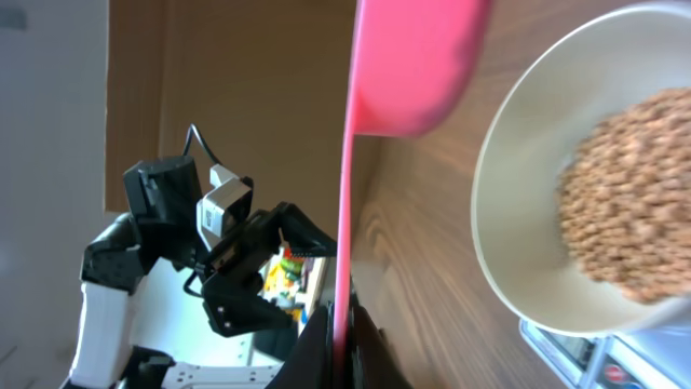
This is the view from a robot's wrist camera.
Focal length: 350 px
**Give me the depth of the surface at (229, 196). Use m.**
0.310 meters

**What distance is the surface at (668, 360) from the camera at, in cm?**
19.3 centimeters

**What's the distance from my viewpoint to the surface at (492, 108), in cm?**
44.9 centimeters

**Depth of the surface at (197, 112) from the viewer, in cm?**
91.8 centimeters

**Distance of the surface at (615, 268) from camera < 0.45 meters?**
yes

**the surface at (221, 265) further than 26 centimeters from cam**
yes

